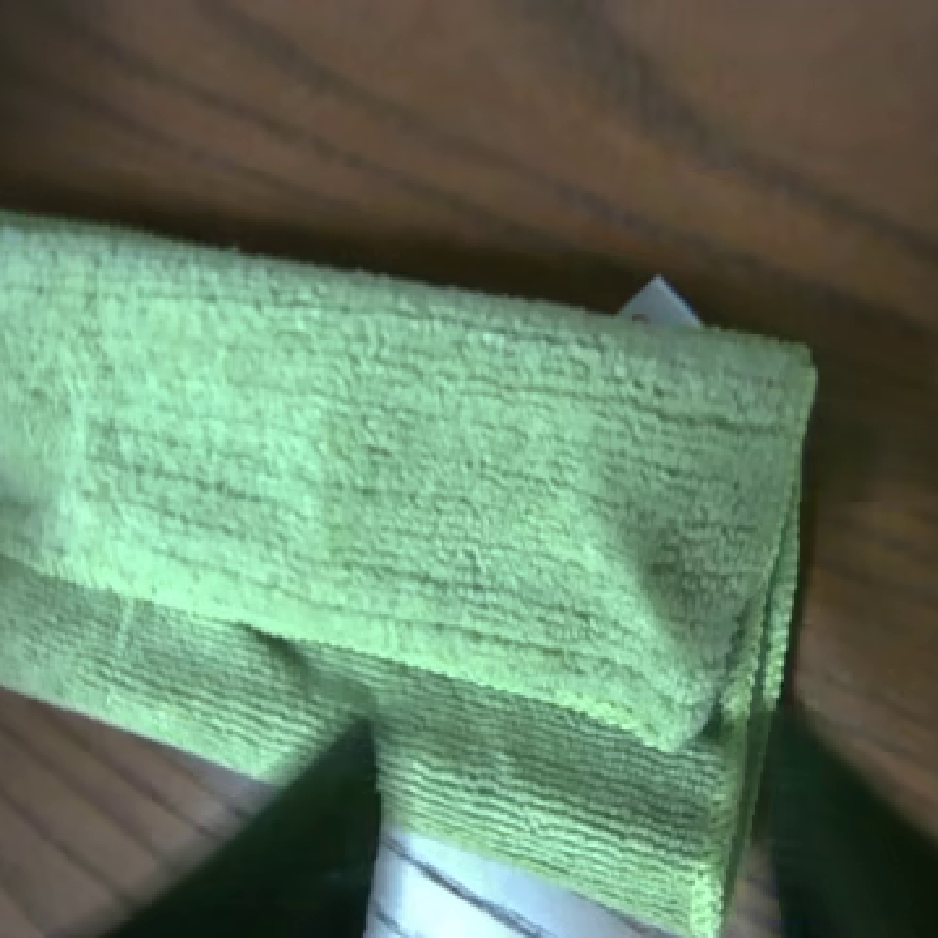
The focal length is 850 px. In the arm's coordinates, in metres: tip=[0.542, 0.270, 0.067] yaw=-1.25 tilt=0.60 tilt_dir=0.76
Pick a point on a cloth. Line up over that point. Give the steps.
Cloth: at (259, 497)
Where the gripper would land: (643, 707)
Error right in the image ≈ -0.072 m
Error up in the image ≈ 0.036 m
Image right, in the arm's axes = (cos(yaw), sin(yaw)) = (cos(-1.25), sin(-1.25)) = (0.315, -0.949)
Image up, in the arm's axes = (-sin(yaw), cos(yaw)) = (0.949, 0.315)
Move = error right × image right + error up × image up = -0.072 × (0.315, -0.949) + 0.036 × (0.949, 0.315) = (0.011, 0.080) m
Goal = tip + move = (0.542, 0.270) + (0.011, 0.080) = (0.553, 0.350) m
Length of the move = √(0.011² + 0.080²) = 0.081 m
Lined up before the move (within 0.02 m)? 0.081 ≥ 0.02, so no
